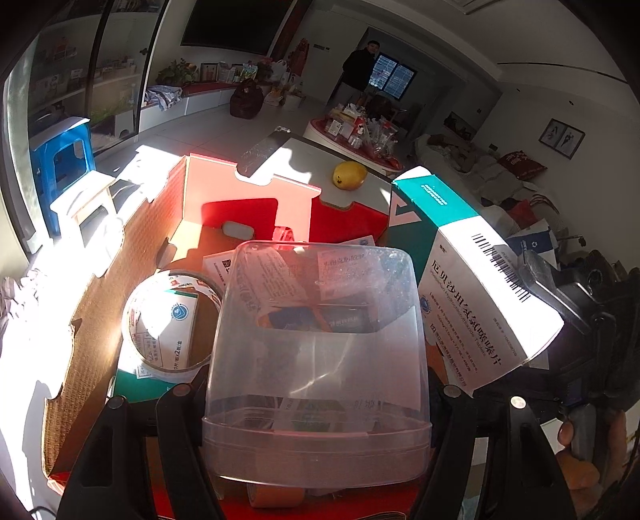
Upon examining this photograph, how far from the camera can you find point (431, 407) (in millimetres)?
71

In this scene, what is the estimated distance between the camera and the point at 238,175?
0.742ft

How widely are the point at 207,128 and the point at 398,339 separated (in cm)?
217.3

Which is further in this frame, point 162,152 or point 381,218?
point 162,152

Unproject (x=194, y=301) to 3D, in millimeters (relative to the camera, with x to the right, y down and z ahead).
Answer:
(-101, 22, 185)

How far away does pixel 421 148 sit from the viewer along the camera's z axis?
2934mm

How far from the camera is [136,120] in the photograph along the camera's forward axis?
3.359 feet

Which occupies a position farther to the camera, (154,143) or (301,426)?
(154,143)

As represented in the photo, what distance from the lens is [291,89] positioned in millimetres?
2812

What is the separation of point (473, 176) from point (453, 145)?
2.230 ft

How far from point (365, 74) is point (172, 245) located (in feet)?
11.648

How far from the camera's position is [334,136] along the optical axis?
1360 mm

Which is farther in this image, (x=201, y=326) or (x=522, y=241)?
(x=522, y=241)

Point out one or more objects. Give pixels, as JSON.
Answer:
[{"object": "clear container", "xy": [316, 352]}]

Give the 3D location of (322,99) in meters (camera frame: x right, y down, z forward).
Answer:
(0.128, -3.421, 3.884)

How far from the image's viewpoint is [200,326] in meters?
0.176

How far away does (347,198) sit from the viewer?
451mm

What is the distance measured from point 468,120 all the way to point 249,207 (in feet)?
17.672
